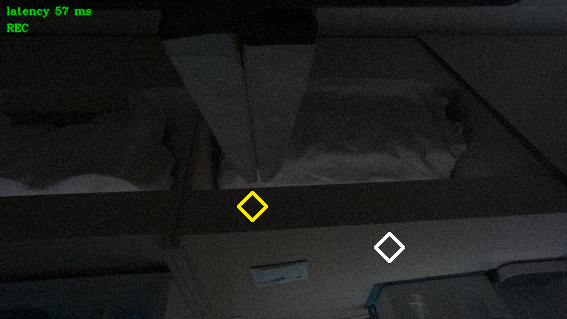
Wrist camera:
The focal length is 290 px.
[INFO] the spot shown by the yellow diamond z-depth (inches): 21.1
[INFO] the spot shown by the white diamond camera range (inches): 23.3
